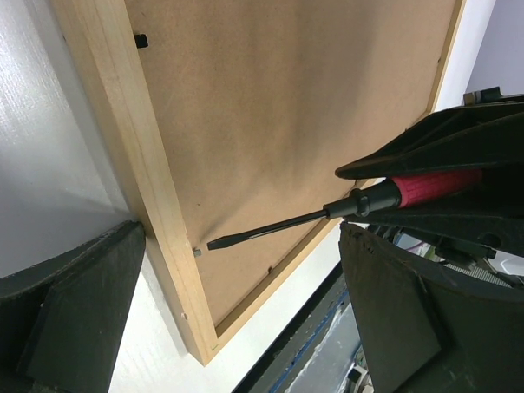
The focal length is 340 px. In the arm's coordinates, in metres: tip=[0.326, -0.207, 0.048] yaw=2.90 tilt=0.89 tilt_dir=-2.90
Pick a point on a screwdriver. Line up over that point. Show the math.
Screwdriver: at (316, 215)
Spot straight below the gripper: (196, 204)
Gap right in the picture ≈ 0.051 m
Gap up in the picture ≈ -0.014 m
Picture right, in the arm's axes = (cos(yaw), sin(yaw)) = (cos(2.90), sin(2.90)) = (-0.971, 0.239)
Picture up, in the arm's axes = (-sin(yaw), cos(yaw)) = (-0.239, -0.971)
Move = gap right × picture right + gap up × picture up = 0.051 × (-0.971, 0.239) + (-0.014) × (-0.239, -0.971) = (-0.046, 0.026) m
Target = tip + move = (0.326, -0.207) + (-0.046, 0.026) = (0.280, -0.181) m
Distance to move = √((-0.046)² + 0.026²) = 0.053 m
Lined up to begin with (within 0.02 m)? 0.053 ≥ 0.02, so no
